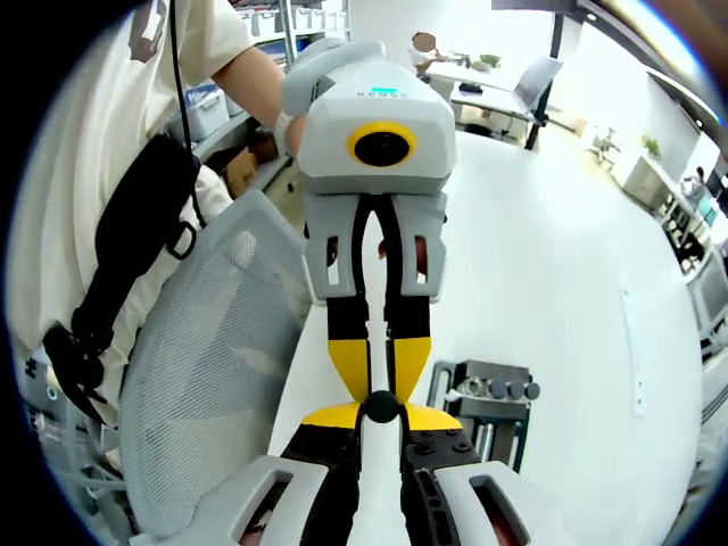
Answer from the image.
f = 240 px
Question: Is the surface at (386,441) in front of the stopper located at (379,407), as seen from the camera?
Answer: No

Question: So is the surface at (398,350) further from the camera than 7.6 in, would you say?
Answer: No

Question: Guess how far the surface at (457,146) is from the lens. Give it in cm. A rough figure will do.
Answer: The surface at (457,146) sits about 55 cm away.

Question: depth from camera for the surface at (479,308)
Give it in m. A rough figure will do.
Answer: Around 0.32 m.

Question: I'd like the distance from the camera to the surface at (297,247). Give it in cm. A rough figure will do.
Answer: 32 cm or so.

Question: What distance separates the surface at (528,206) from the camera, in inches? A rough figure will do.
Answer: It's roughly 17 in from the lens.

